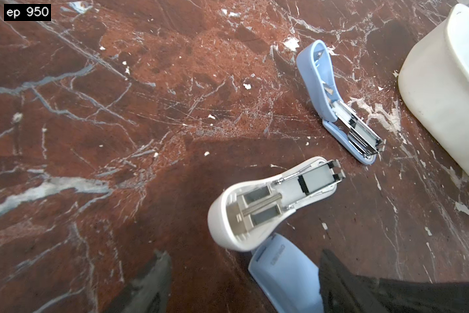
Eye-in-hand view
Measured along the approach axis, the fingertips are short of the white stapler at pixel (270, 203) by 3.6 centimeters.
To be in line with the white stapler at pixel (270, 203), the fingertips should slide 1.7 centimeters to the right.
